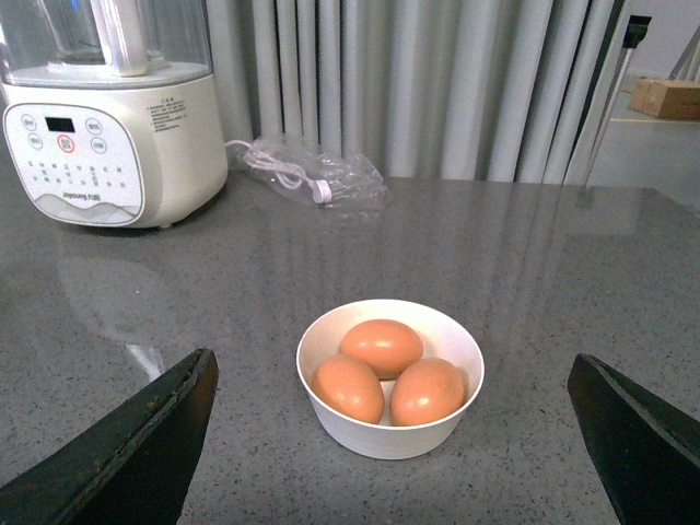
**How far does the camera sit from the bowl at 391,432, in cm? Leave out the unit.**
23.7

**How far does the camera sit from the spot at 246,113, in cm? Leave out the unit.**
69.9

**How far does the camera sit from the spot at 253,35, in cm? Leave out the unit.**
63.2

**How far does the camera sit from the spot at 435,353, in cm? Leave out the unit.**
31.5

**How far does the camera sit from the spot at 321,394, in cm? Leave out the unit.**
26.5

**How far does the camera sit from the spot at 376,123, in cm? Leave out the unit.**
70.6

